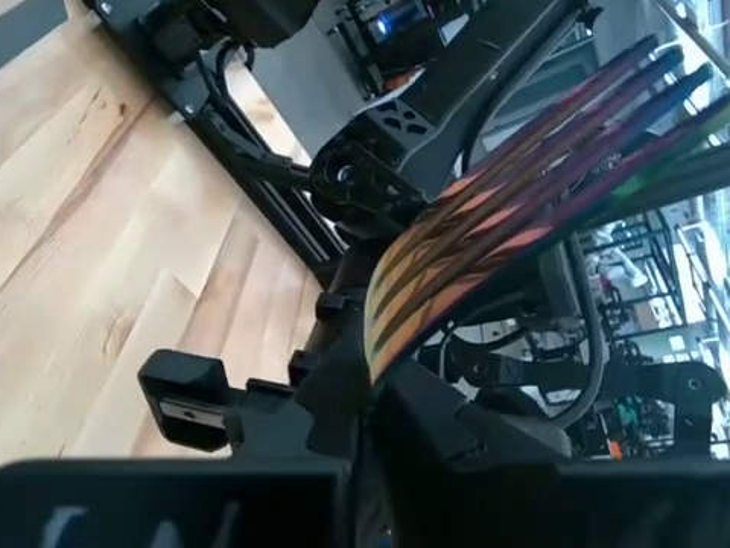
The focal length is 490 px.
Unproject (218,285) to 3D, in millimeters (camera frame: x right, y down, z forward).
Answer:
(-144, 11, 470)

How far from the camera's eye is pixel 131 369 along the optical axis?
1.166 feet

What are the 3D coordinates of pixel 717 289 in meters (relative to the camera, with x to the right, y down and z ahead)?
(2.692, 0.124, 4.001)

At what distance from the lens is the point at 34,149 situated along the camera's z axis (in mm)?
330

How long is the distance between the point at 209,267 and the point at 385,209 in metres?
0.255

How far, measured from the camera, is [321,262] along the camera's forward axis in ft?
2.101

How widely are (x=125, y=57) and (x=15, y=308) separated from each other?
269 mm

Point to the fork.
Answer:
[499,198]

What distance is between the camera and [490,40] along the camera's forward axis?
0.928 ft

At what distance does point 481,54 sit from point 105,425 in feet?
1.104

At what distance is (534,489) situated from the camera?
40mm

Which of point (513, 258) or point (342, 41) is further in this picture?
point (342, 41)

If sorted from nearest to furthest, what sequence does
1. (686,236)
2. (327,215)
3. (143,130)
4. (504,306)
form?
1. (504,306)
2. (327,215)
3. (143,130)
4. (686,236)

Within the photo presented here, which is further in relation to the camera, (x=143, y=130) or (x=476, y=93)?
(x=143, y=130)

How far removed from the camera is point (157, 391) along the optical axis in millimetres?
222

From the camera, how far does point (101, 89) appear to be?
0.402 metres

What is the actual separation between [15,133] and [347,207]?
243mm

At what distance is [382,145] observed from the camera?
285 millimetres
